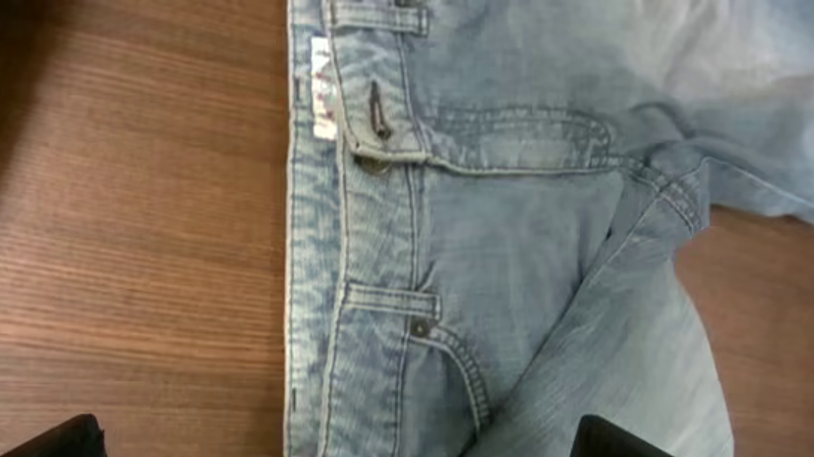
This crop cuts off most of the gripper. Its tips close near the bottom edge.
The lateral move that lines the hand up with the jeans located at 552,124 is 12 cm right.
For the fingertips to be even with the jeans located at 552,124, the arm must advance 21 cm.
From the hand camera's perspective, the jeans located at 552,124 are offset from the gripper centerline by 3 cm up.
